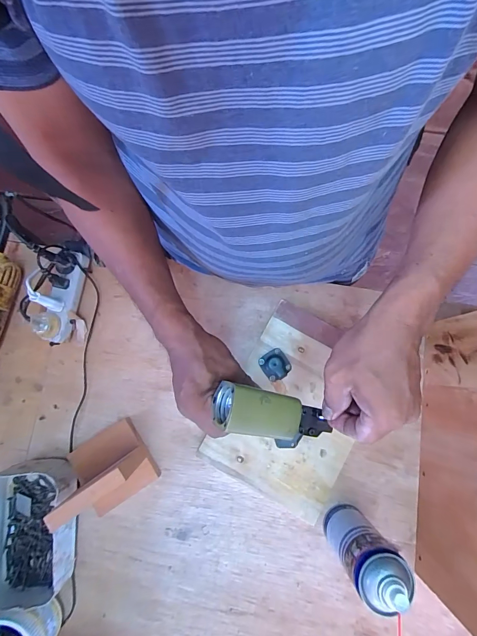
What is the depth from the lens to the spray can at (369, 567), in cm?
42.6
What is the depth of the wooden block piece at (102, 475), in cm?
45.2
